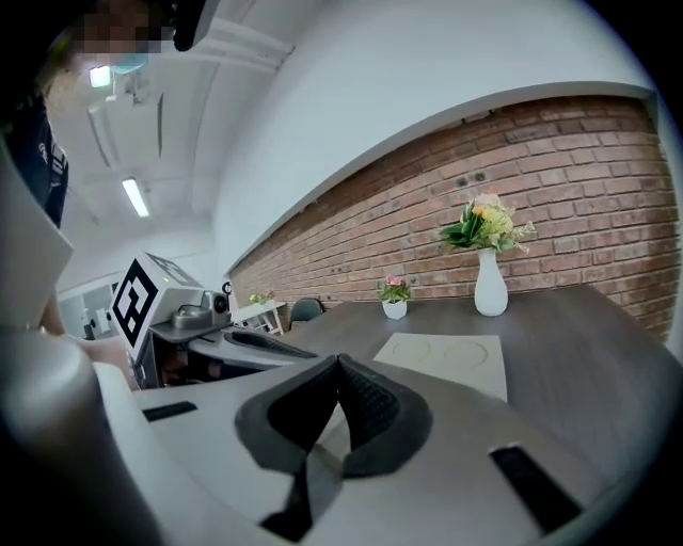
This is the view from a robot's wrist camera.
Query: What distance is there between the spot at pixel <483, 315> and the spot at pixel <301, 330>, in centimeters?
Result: 71.6cm
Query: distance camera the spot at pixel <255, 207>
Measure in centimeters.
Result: 130.9cm
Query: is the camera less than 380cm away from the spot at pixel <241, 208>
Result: yep
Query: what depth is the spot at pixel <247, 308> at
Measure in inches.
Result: 58.4in
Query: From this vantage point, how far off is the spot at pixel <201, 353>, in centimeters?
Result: 7.8cm
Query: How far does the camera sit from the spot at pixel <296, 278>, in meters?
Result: 1.333m
